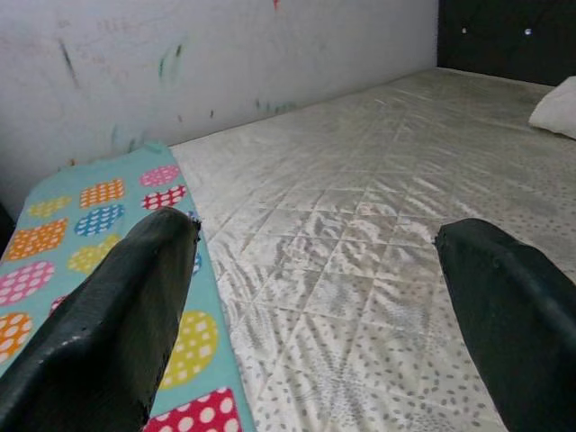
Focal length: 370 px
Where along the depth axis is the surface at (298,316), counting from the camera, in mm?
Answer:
574 millimeters
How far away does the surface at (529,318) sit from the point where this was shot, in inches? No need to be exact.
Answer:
3 inches
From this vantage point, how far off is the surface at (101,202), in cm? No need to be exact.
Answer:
101 centimeters
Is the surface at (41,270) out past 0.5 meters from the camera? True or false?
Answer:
True
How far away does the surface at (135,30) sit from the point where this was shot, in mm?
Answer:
1174 millimeters
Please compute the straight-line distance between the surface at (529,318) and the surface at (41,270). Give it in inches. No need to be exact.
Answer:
37 inches
